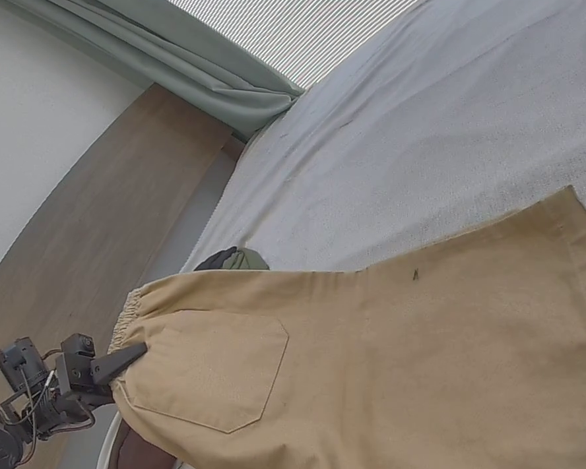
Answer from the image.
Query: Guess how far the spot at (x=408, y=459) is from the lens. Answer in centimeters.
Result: 17.5 cm
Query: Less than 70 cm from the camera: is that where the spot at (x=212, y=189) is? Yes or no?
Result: No
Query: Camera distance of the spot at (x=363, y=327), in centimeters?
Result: 27.5 cm
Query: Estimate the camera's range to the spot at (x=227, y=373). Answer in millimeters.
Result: 286 mm
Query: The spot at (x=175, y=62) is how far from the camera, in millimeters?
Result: 1213 mm
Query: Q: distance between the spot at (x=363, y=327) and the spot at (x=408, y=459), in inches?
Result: 4.6 in
